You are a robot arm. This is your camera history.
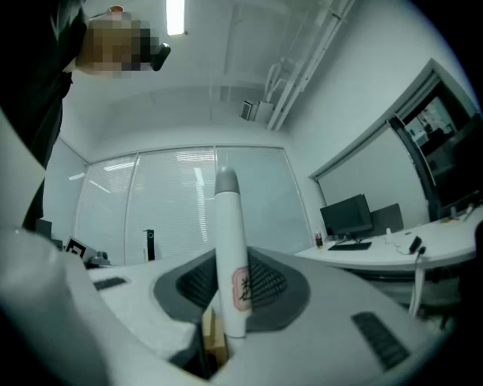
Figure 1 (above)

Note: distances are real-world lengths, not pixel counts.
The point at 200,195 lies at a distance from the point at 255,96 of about two hundred twenty centimetres.
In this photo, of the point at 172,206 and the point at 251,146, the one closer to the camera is the point at 172,206.
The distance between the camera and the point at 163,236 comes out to one hundred four centimetres.
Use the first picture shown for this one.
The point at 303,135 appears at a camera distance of one hundred fifty-seven centimetres.
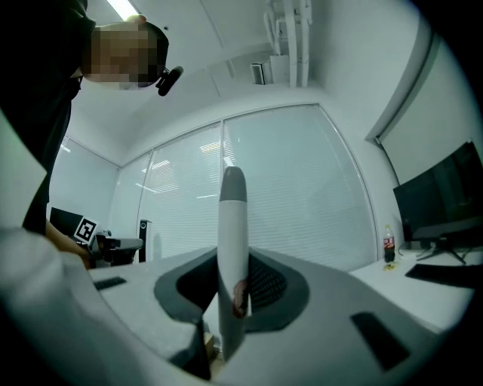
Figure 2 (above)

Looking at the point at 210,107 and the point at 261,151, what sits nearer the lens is the point at 261,151.
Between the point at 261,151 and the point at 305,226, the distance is sixty-nine centimetres.
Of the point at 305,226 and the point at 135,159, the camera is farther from the point at 135,159.
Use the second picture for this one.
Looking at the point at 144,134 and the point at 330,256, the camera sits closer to the point at 330,256.
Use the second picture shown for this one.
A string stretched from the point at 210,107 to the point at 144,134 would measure one hundred fifty-two centimetres.
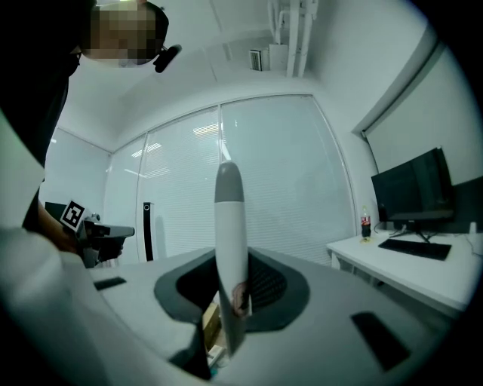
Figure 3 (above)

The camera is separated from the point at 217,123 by one hundred ten centimetres.
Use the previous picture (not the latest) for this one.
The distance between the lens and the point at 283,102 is one hundred three centimetres.
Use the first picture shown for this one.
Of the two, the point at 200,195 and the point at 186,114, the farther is the point at 186,114.
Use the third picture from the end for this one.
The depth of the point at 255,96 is one hundred eighty-seven centimetres.
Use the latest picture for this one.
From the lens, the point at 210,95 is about one hundred nineteen centimetres away.
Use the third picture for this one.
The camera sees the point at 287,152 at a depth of ninety-two centimetres.
